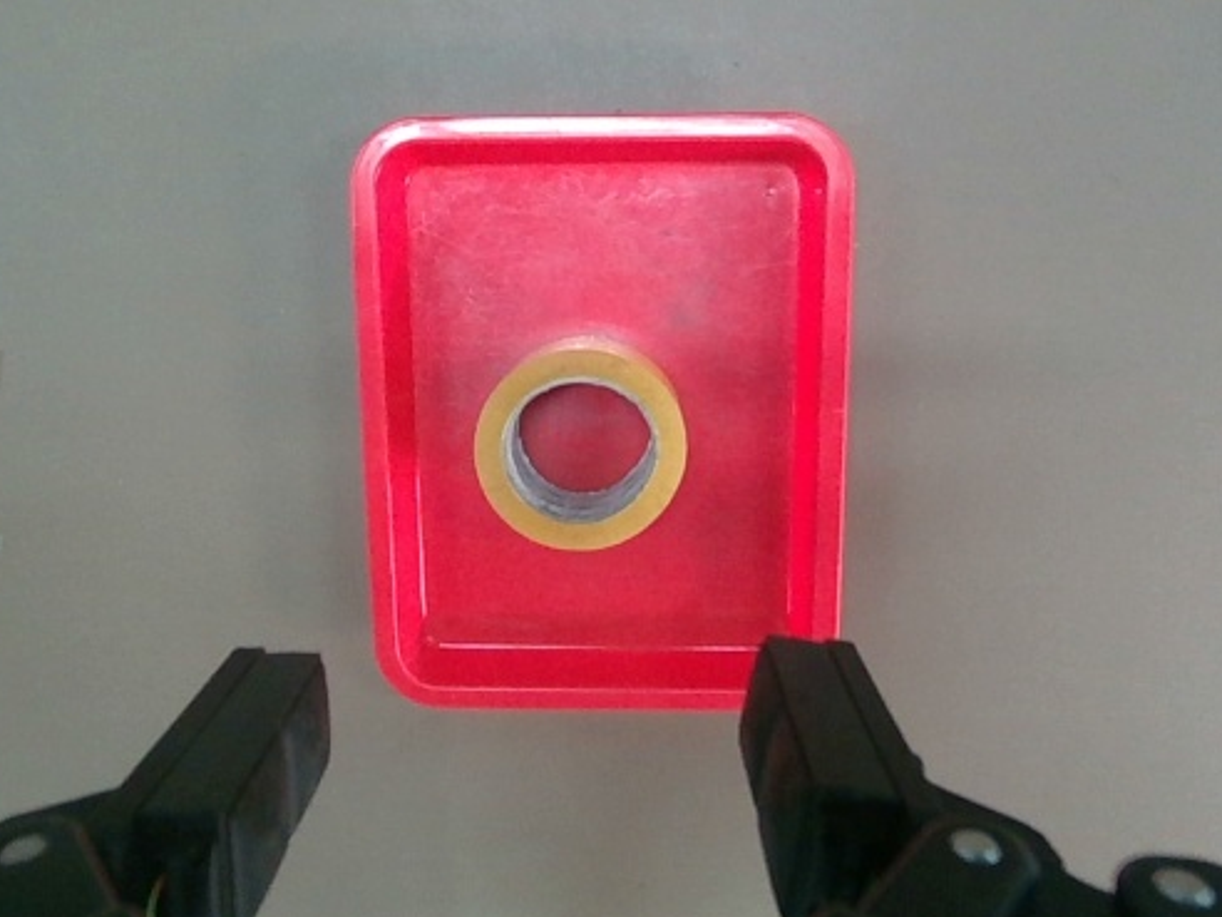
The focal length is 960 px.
The breadth of the tape located at (562, 518) is about 4.5 in.
The red tray is roughly 10.4 in across.
